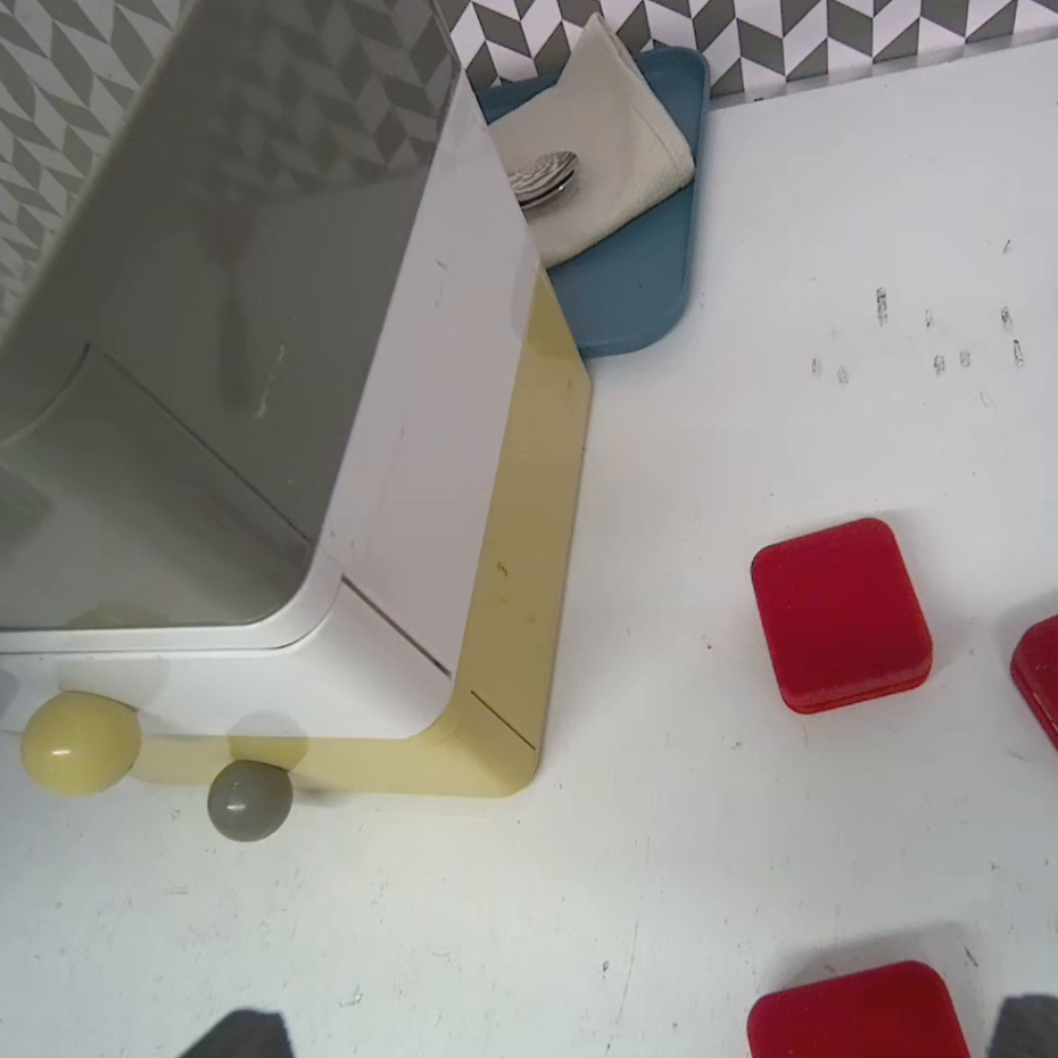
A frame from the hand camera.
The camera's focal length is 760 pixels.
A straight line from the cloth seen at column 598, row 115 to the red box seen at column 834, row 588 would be 31 centimeters long.
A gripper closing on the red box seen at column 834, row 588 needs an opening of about 5 centimeters.
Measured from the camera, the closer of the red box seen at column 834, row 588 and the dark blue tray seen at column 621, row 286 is the red box.
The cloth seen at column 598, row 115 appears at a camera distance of 43 centimeters.
